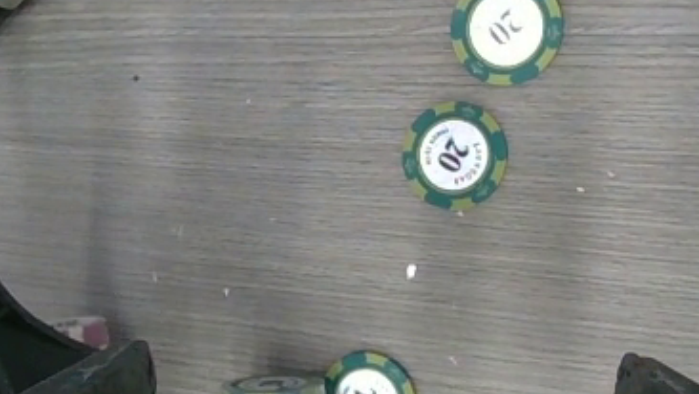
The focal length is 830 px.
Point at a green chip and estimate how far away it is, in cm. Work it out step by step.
Location: (510, 14)
Edges: (451, 28), (562, 28)
Size in pixels = 562 - 451 = 111 px
Real size: about 4.0 cm
Distance from the camera = focal length * real size / size in pixels = 830 * 4.0 / 111 = 29.9 cm
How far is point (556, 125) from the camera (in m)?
0.298
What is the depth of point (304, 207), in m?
0.331
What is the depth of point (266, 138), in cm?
33.4
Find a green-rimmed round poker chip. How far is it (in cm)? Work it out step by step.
Location: (453, 152)
Edges: (454, 102), (454, 209)
Size in pixels = 209 - 102 = 107 px
Real size: about 4.0 cm
Distance from the camera = focal length * real size / size in pixels = 830 * 4.0 / 107 = 31.0 cm
